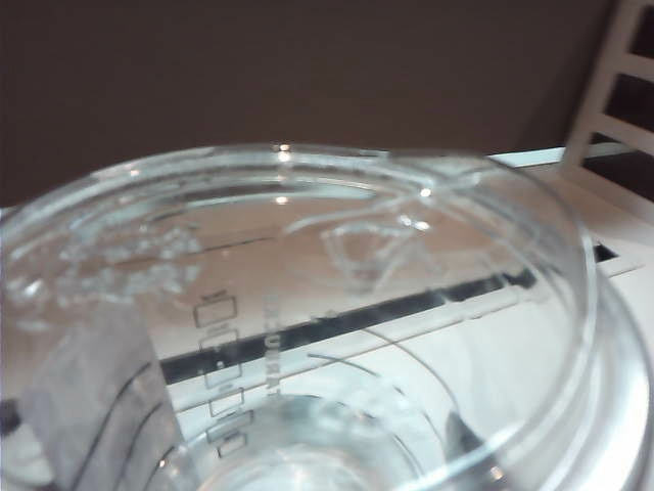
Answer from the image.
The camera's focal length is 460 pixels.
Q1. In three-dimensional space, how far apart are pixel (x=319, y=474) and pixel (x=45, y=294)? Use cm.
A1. Straight line: 16.0 cm.

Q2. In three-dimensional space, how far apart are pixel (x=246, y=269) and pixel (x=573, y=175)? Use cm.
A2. Straight line: 32.0 cm.

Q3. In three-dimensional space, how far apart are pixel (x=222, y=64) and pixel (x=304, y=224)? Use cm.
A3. Straight line: 10.9 cm.

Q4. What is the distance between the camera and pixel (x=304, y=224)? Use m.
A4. Roughly 0.310 m from the viewpoint.

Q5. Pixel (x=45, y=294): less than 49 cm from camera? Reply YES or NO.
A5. YES.

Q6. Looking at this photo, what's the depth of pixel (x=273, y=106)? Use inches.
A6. Around 11.2 in.

